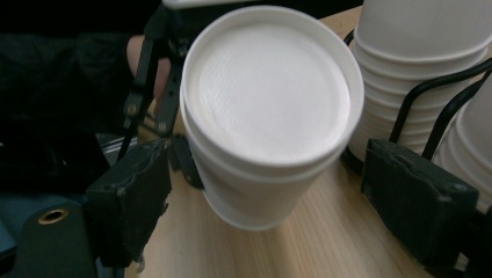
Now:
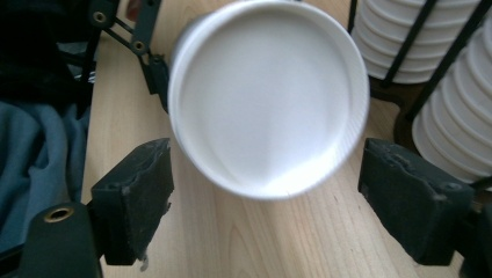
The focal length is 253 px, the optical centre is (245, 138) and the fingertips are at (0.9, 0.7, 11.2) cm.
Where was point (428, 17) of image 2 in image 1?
[414, 102]
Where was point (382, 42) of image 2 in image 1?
[379, 122]
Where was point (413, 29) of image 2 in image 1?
[402, 111]
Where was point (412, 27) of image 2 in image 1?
[400, 109]
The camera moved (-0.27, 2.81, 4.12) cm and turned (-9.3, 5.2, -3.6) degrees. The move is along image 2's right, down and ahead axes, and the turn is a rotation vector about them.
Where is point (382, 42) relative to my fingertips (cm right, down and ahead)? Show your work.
Same point in image 1: (379, 122)
Lens distortion: small
Corrected for the turn = (379, 122) rotated by (9.3, -5.2, 3.6) degrees = (355, 89)
Parallax in y = 89 - 42 = 47 px
Pixels from centre = 89 - 138 = -49 px
Depth = (focal length * move down - pixels from centre * move ahead) / parallax = (253 * 2.81 - (-49) * 4.12) / 47 = (710.93 - (-201.88)) / 47 = 912.81 / 47 = 19.4 cm
Right of the camera: about 10.6 cm
Down from the camera: about -7.5 cm
From the fingertips = (right, down, depth) - fingertips = (10.6, -7.5, 19.4) - (0.9, 0.7, 11.2) = (9.7, -8.2, 8.2) cm
Between the fingers? no
